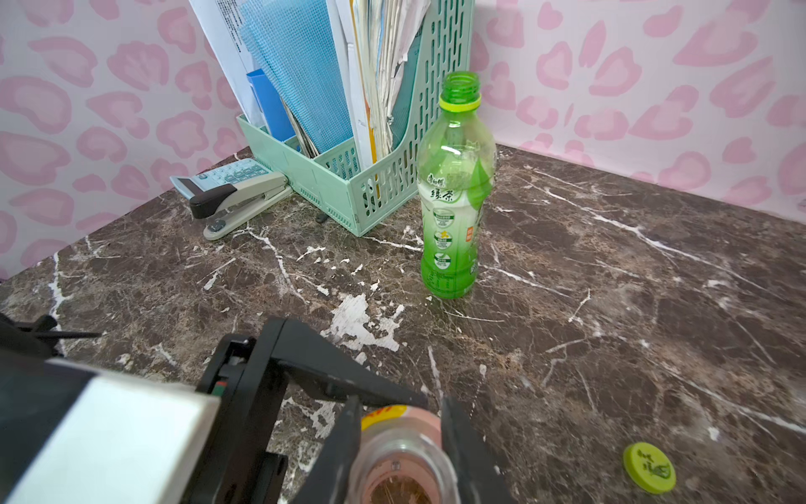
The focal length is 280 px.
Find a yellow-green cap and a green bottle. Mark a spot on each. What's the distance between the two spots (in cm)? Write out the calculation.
Yellow-green cap: pixel (649, 467), depth ~ 21.9 cm
Green bottle: pixel (453, 195), depth ~ 23.2 cm
Offset across the image ~ 25.0 cm
Depth offset = 23.2 - 21.9 = 1.3 cm
Total distance = sqrt(offset across the image**2 + depth offset**2) = sqrt(25.0**2 + 1.3**2) = 25.0 cm
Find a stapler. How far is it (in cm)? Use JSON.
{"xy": [236, 200], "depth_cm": 44.2}
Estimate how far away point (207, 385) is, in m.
0.121
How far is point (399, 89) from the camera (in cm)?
35.6
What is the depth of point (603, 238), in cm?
38.6
